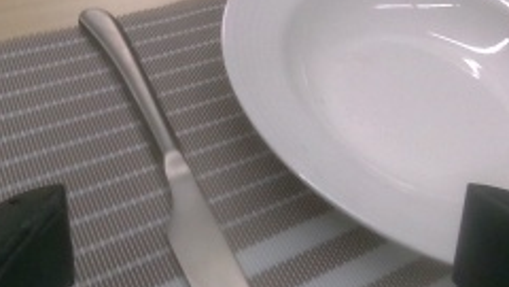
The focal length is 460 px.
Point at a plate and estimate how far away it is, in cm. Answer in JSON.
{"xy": [425, 81], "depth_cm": 24.3}
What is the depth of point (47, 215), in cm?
8.0
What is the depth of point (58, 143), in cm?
20.0
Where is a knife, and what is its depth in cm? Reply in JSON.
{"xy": [194, 230], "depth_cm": 18.3}
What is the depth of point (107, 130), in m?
0.207
